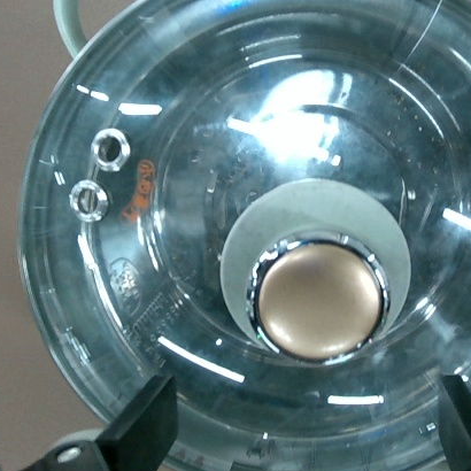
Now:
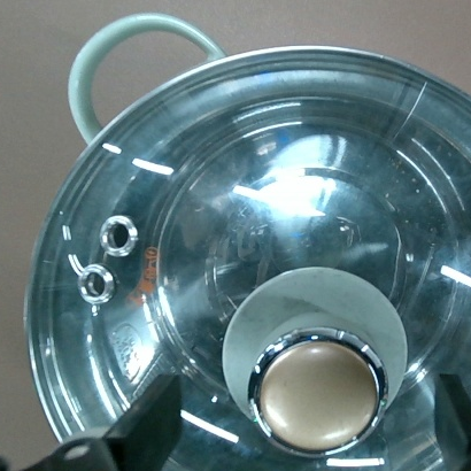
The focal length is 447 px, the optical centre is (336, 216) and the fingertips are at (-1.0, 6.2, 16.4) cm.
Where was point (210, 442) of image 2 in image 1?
[216, 383]
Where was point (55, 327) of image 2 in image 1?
[49, 252]
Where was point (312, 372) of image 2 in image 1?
[313, 277]
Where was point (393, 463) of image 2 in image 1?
[392, 402]
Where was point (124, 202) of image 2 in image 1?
[116, 121]
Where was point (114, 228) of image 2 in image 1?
[106, 141]
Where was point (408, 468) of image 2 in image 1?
[406, 405]
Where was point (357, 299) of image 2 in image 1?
[359, 212]
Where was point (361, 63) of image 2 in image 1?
out of view
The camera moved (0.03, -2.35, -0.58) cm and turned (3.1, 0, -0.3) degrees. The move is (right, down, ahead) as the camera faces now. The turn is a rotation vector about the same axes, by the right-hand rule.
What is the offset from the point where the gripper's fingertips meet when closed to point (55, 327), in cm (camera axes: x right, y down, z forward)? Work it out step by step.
In image 1: (49, 252)
Lens distortion: small
Without the rotation = (49, 252) rotated by (-3.1, 0, 0.3) degrees = (47, 275)
Parallax in y = 275 - 327 = -52 px
Pixels from centre = 275 - 216 = 59 px
Depth = (focal length * move down - pixels from centre * move ahead) / parallax = (447 * (-2.35) - 59 * (-0.58)) / (-52) = (-1050.45 - (-34.22)) / (-52) = -1016.23 / (-52) = 19.5 cm
Right of the camera: about -12.4 cm
Down from the camera: about 5.0 cm
Offset = (right, down, depth) - fingertips = (-12.4, 5.0, 19.5) - (-1.0, 6.2, 16.4) = (-11.4, -1.2, 3.1) cm
Would the fingertips close on that exact spot? no
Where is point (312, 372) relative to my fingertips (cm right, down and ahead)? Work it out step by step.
In image 1: (313, 277)
Lens distortion: small
Without the rotation = (313, 277) rotated by (-3.1, 0, 0.3) degrees = (312, 302)
Parallax in y = 302 - 372 = -70 px
Pixels from centre = 302 - 216 = 86 px
Depth = (focal length * move down - pixels from centre * move ahead) / parallax = (447 * (-2.35) - 86 * (-0.58)) / (-70) = (-1050.45 - (-49.88)) / (-70) = -1000.57 / (-70) = 14.3 cm
Right of the camera = (x - centre x) * depth / focal length = (312 - 336) * 14.3 / 447 = -0.8 cm
Down from the camera = (y - centre y) * depth / focal length = (372 - 216) * 14.3 / 447 = 5.0 cm
Offset = (right, down, depth) - fingertips = (-0.8, 5.0, 14.3) - (-1.0, 6.2, 16.4) = (0.2, -1.2, -2.1) cm
Would the fingertips close on that exact spot? maybe
